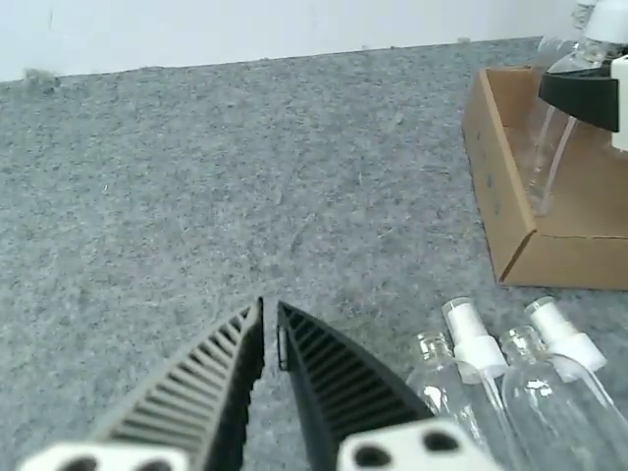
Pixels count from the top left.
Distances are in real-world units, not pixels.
[request] For the log: distance between the spot at pixel x=462, y=95 and the spot at pixel x=231, y=293? Answer in a sentence.
[reply] The spot at pixel x=231, y=293 lies at a distance from the spot at pixel x=462, y=95 of about 30.6cm.
[request] Where along the depth axis is the spot at pixel x=609, y=200, counting from the camera? Answer in a sentence.
[reply] Along the camera's viewing axis, the spot at pixel x=609, y=200 is 34.0cm out.
[request] Which one's further back, the spot at pixel x=231, y=293 or the spot at pixel x=10, y=21? Answer in a sentence.
[reply] Of the two, the spot at pixel x=231, y=293 and the spot at pixel x=10, y=21, the farther is the spot at pixel x=10, y=21.
[request] So is the spot at pixel x=54, y=346 further from the camera than 20cm, would you say? (yes/no)
[reply] Yes
[request] Guess how far the spot at pixel x=497, y=452 is from the lens. Answer in a sentence.
[reply] As far as I can tell, the spot at pixel x=497, y=452 is 22.7cm from the camera.
[request] Need depth of the spot at pixel x=166, y=45 from the camera. Answer in a sentence.
[reply] From the lens, the spot at pixel x=166, y=45 is about 48.2cm away.
